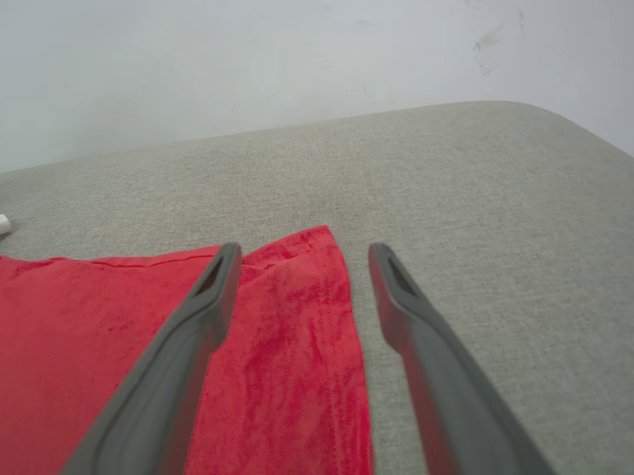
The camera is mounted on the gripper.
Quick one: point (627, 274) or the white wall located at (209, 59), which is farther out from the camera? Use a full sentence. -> Between the white wall located at (209, 59) and point (627, 274), the greater distance from the camera belongs to the white wall located at (209, 59).
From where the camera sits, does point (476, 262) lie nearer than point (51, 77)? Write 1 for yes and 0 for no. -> 1
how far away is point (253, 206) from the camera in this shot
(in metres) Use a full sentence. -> The depth at point (253, 206) is 0.250 m.
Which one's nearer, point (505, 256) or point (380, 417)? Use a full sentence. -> In the comparison between point (505, 256) and point (380, 417), the closer to the camera is point (380, 417).
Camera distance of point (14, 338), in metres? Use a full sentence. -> Point (14, 338) sits 0.175 m from the camera.
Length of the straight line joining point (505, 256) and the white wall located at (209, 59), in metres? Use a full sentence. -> From point (505, 256) to the white wall located at (209, 59) it is 0.510 m.
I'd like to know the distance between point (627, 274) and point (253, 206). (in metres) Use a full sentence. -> Going straight from point (627, 274) to point (253, 206) covers 0.240 m.
